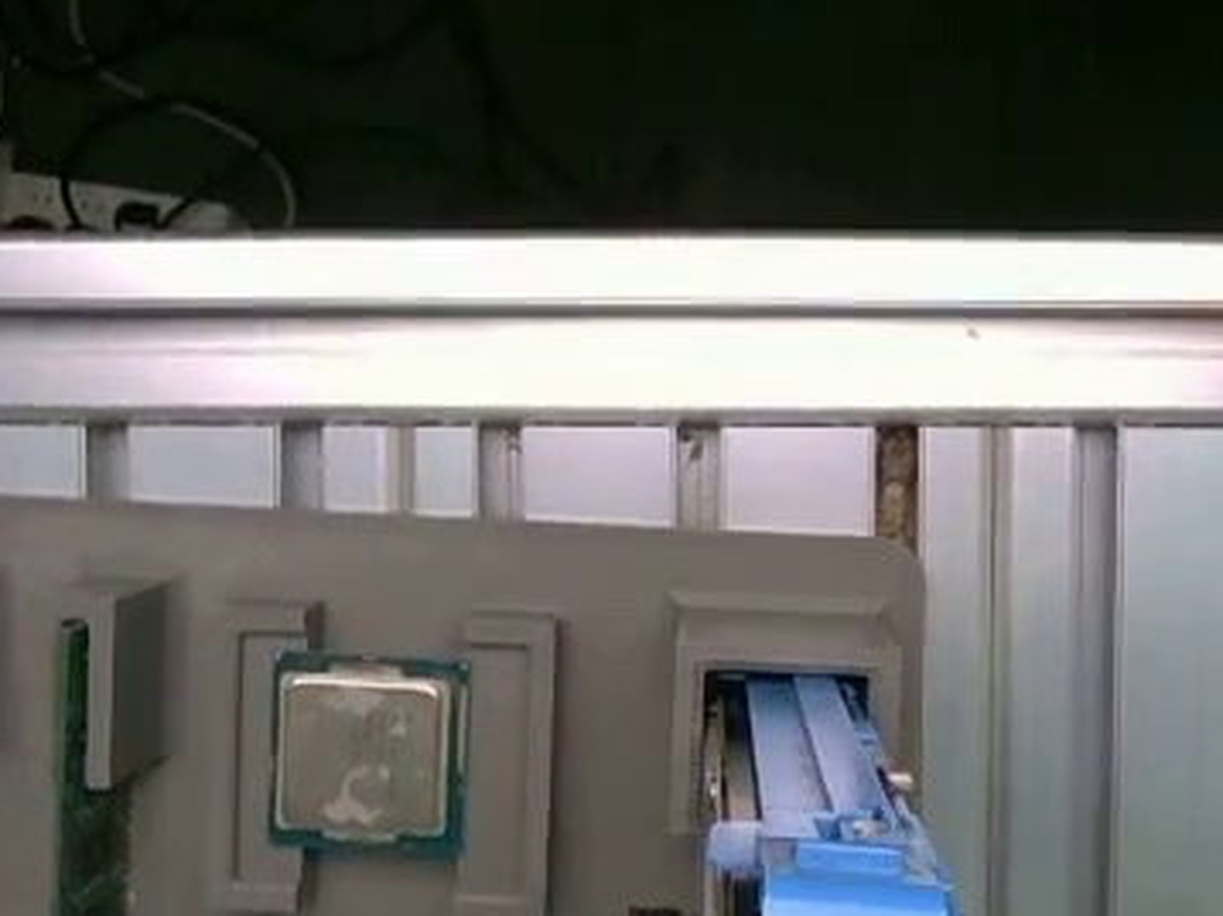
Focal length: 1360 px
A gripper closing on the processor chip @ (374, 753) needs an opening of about 4 centimeters.
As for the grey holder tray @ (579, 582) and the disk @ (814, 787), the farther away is the grey holder tray.
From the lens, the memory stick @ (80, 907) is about 25 centimeters away.
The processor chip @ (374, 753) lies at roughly 25 centimeters from the camera.
